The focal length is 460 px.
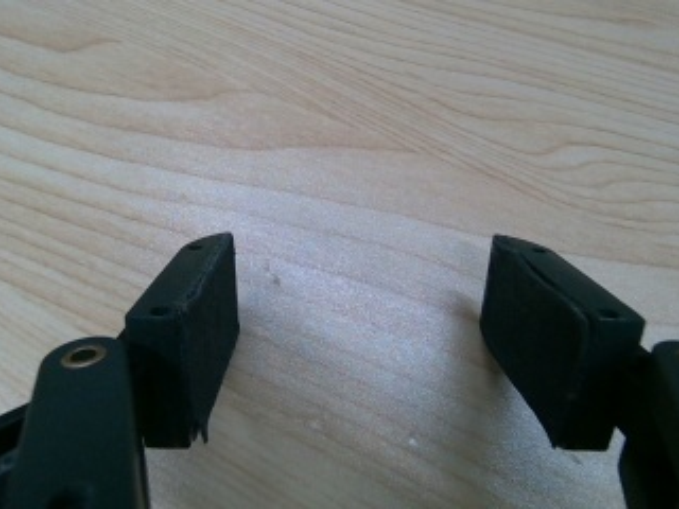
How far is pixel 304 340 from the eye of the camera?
10.5cm

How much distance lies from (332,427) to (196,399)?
37 mm

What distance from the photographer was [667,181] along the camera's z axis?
0.132 meters

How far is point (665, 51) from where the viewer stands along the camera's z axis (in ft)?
0.524

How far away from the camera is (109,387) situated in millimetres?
58

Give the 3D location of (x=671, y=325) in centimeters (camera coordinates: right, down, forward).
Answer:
(7.8, 1.7, 11.0)

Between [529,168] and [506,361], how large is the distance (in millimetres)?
64

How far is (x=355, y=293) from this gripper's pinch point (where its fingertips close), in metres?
0.004

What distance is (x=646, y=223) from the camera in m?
0.124

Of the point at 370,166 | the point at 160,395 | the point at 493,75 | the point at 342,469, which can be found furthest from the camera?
the point at 493,75

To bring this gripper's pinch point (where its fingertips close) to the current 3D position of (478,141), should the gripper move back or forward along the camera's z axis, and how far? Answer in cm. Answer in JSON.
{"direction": "forward", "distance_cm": 2.4}

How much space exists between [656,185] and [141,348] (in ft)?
0.452

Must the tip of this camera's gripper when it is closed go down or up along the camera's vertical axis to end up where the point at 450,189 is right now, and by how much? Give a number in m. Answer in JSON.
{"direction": "up", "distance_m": 0.024}

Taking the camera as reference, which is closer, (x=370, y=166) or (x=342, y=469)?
(x=342, y=469)

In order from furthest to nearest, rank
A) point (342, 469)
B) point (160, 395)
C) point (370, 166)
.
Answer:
1. point (370, 166)
2. point (342, 469)
3. point (160, 395)

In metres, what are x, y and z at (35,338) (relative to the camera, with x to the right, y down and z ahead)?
(-0.070, 0.019, 0.103)

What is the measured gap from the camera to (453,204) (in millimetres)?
125

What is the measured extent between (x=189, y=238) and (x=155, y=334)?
0.057 meters

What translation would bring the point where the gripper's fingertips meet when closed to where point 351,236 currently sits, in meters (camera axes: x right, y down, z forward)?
(-0.002, -0.011, 0.006)

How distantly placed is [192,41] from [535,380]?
0.483ft

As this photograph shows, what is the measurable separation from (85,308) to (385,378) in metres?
0.072

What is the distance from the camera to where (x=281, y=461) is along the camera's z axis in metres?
0.092

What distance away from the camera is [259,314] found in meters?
0.108

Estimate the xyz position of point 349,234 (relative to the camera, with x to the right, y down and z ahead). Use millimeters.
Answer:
(2, -5, 119)

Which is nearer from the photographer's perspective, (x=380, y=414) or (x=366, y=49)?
(x=380, y=414)

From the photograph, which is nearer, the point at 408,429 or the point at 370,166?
the point at 408,429

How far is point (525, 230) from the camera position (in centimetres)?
12.2
